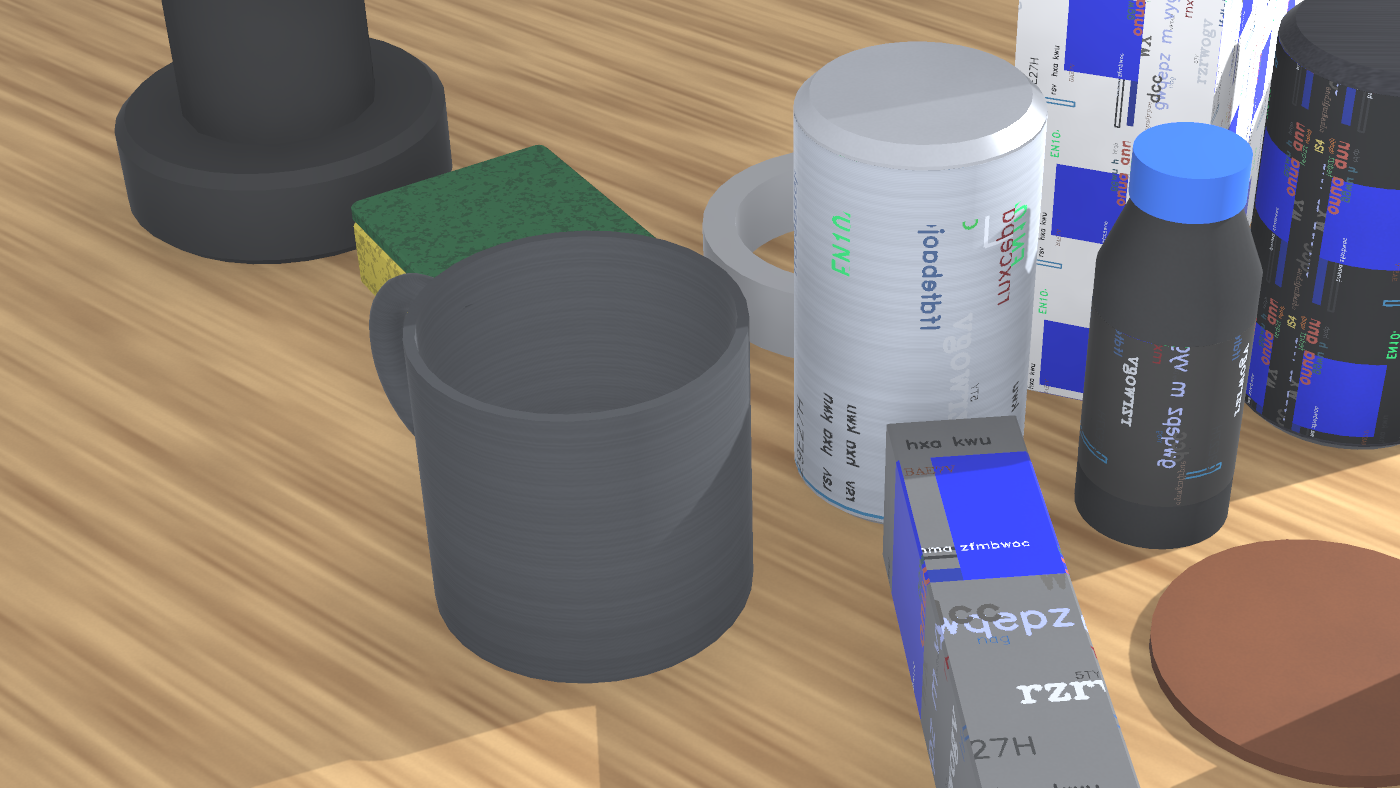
Depth estimate for the can at pixel (910, 253), please.
a) 0.555 metres
b) 1.211 metres
c) 2.646 metres
d) 0.254 metres

a

The surface at (388, 542): how much farther than the mug at pixel (582, 495)?
a) 0.085 metres
b) 0.044 metres
c) 0.012 metres
d) 0.023 metres

a

Is it the case that the bottle at pixel (1170, 342) lies farther from the camera than the surface at (171, 209)?
a) No
b) Yes

a

Estimate how far the can at pixel (910, 253) lies from the bottle at pixel (1170, 342) in the physical scene.
a) 0.140 metres
b) 0.072 metres
c) 0.272 metres

b

What distance is the surface at (1298, 21) from the camera at?
a) 1.020 metres
b) 0.592 metres
c) 0.343 metres

b

